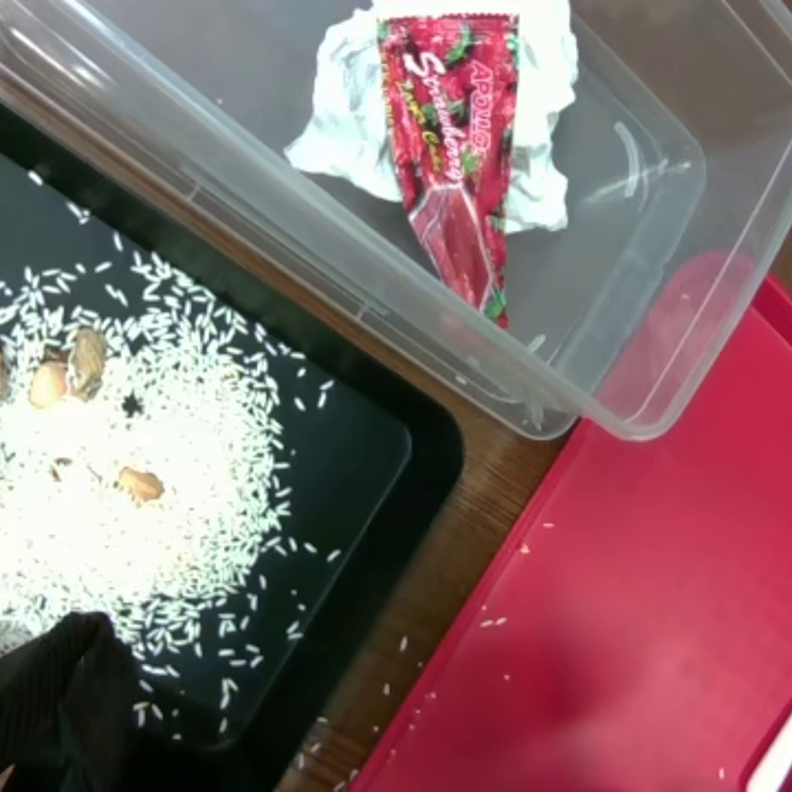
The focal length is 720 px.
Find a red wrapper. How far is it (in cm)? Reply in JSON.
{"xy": [445, 53], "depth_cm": 28.6}
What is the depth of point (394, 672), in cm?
33.5
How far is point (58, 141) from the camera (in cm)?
24.6
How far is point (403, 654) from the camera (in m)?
0.337
